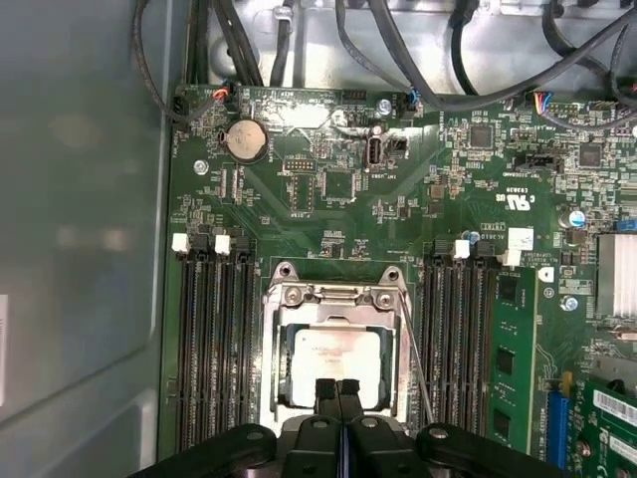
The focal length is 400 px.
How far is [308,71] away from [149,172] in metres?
0.10

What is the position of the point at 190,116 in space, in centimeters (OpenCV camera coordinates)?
(-6.0, -6.1, 18.8)

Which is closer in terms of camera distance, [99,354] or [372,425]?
[372,425]

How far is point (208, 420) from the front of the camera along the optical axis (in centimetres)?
20.2

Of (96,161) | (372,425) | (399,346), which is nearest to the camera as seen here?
(372,425)

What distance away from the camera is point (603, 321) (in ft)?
0.67

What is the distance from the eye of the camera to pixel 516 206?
0.21 meters

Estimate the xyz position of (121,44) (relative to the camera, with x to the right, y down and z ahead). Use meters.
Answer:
(-0.079, -0.080, 0.158)

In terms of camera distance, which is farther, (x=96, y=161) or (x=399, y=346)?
(x=399, y=346)

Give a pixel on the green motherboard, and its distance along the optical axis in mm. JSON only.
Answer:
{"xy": [418, 213], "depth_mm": 206}

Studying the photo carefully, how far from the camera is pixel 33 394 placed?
0.12 meters

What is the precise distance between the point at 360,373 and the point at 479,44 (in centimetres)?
19.2

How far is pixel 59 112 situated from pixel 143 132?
60 mm

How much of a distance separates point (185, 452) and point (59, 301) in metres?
0.07

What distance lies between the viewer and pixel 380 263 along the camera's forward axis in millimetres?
205

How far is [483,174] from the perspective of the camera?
8.11 inches

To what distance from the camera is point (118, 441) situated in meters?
0.17

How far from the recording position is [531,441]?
8.01 inches
